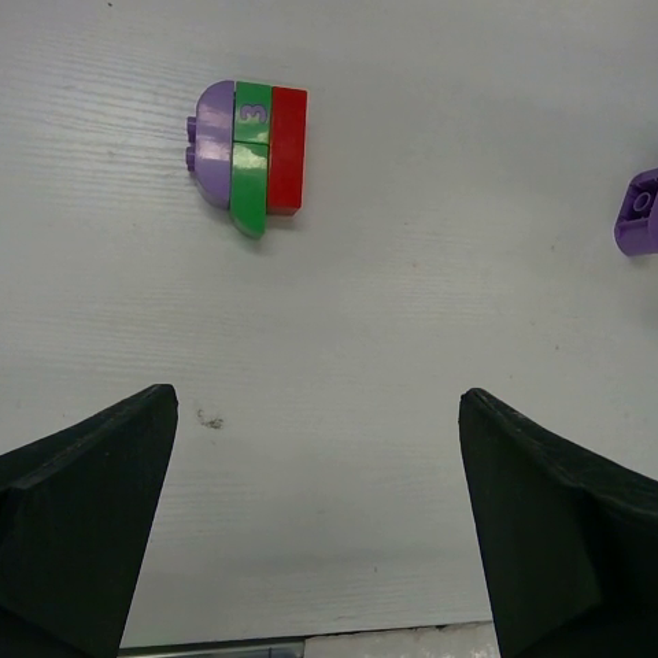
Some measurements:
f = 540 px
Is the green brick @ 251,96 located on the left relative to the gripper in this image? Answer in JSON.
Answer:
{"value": true}
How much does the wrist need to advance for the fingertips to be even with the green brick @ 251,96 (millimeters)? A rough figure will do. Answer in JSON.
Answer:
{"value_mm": 192}
